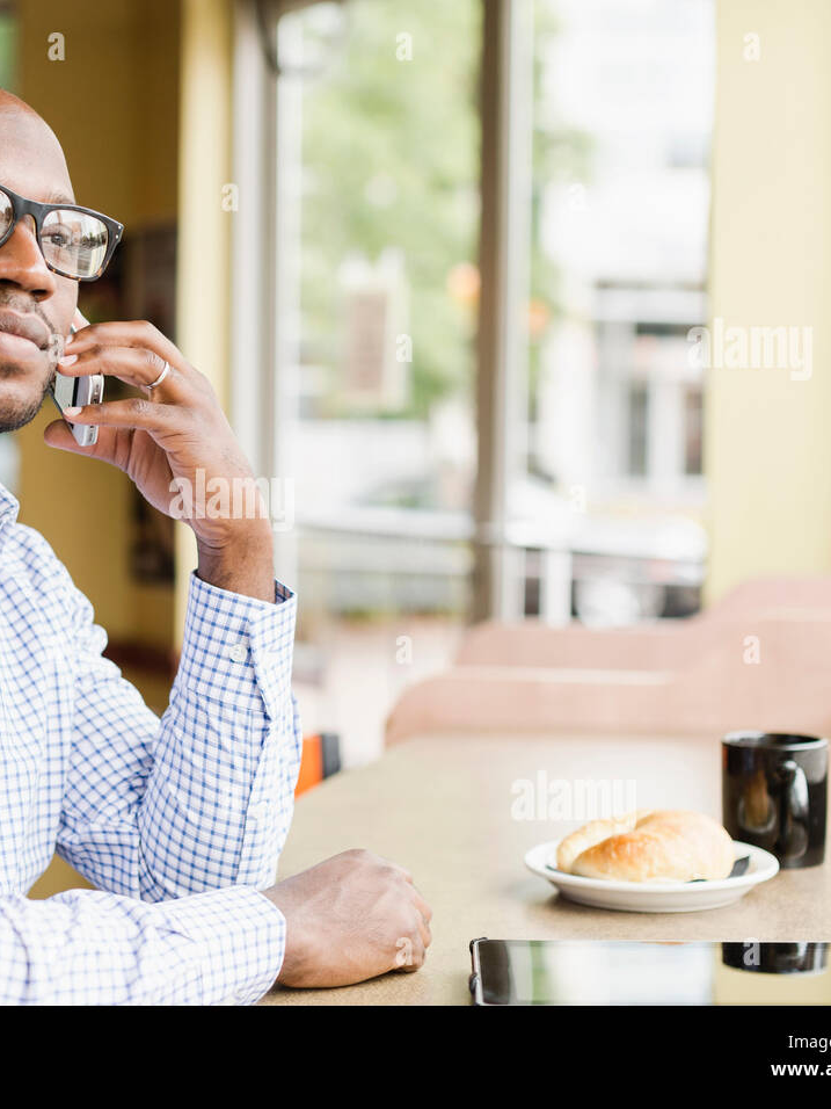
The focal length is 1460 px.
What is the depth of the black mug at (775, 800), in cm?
151.6
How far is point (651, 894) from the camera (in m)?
1.35
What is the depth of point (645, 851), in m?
1.39
